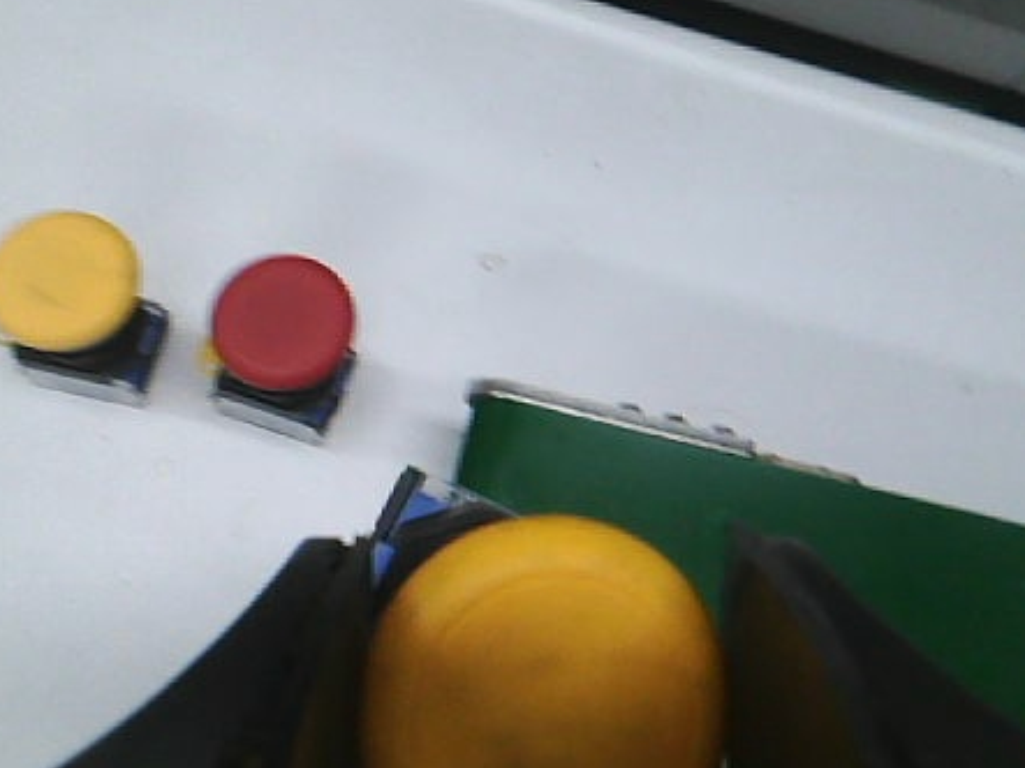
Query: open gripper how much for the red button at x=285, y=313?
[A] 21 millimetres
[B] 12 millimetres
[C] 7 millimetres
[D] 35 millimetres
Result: [D]
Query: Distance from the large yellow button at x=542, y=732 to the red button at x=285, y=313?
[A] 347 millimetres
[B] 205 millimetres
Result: [B]
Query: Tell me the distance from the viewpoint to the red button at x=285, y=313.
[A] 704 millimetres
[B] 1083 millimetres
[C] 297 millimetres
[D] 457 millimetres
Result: [C]
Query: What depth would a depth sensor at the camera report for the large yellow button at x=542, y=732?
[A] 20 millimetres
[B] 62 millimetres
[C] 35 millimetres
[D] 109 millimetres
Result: [D]
